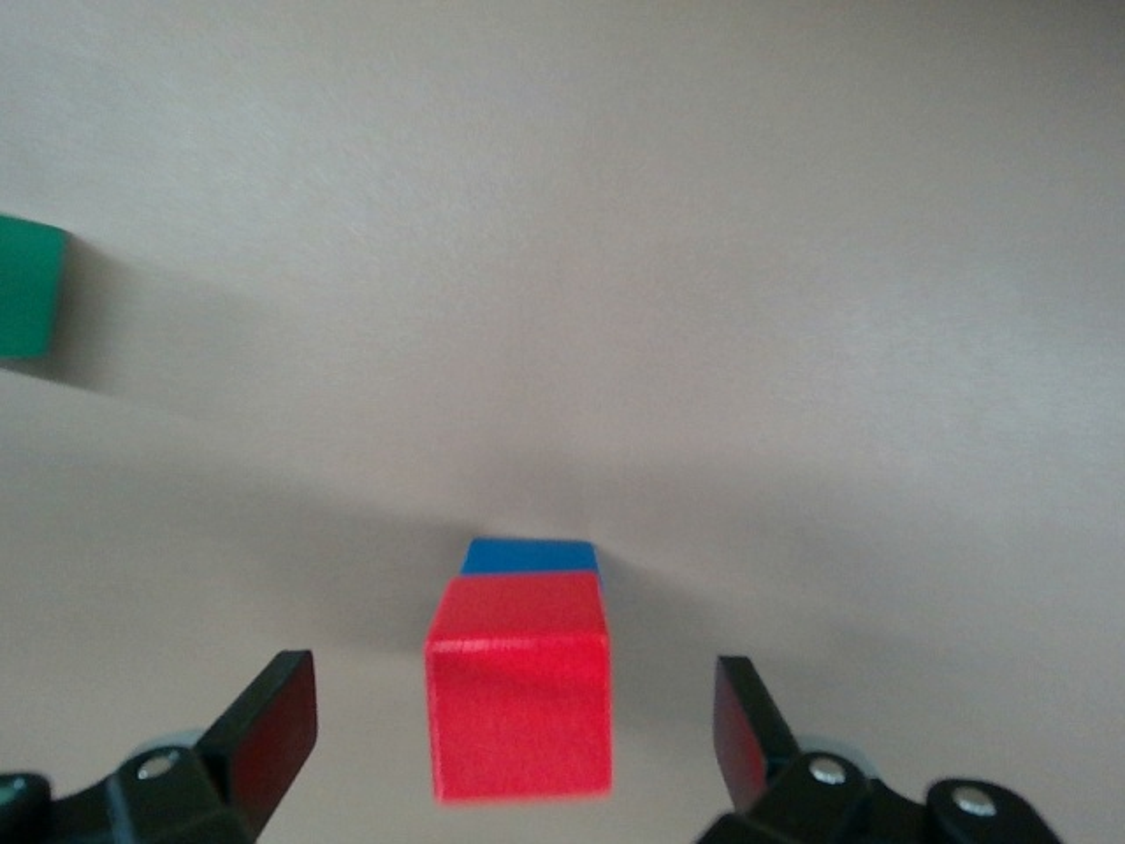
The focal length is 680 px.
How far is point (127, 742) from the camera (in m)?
0.276
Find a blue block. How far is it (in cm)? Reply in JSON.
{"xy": [489, 554], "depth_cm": 25.5}
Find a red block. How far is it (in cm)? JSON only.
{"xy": [517, 642], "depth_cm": 18.7}
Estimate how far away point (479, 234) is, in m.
0.259
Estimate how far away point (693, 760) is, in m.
0.289
